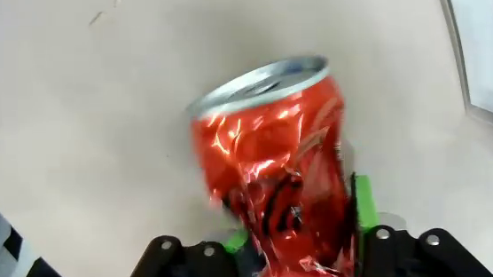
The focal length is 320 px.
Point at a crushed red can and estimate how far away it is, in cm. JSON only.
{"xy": [265, 129], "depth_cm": 11.1}
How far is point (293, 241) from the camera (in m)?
0.115
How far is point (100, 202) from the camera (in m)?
0.166
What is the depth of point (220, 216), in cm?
16.8
